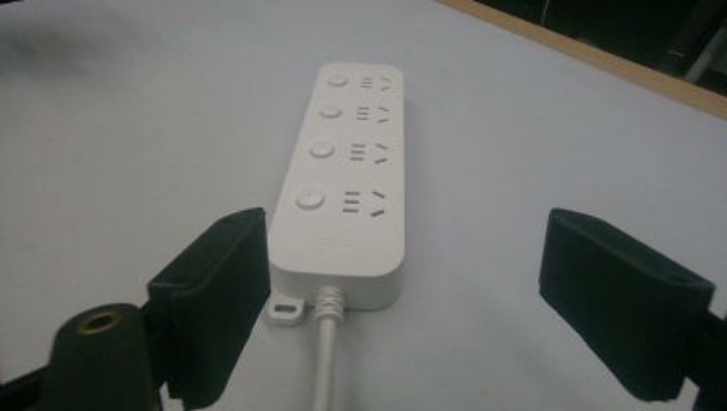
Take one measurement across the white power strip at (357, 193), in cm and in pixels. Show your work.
Actual span: about 6.6 cm
Opposite edges: (282, 192), (404, 195)
Span in the image = sqrt((404 - 282)^2 + (195 - 192)^2) = 122 px
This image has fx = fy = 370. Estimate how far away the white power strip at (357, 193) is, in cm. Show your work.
Distance = focal length * actual span / span in the image = 370 * 6.6 / 122 = 20.0 cm
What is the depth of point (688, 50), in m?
1.45
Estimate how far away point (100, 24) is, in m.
0.42
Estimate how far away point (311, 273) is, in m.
0.17
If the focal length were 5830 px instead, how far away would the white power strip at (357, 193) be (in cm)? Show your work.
Distance = focal length * actual span / span in the image = 5830 * 6.6 / 122 = 315.4 cm
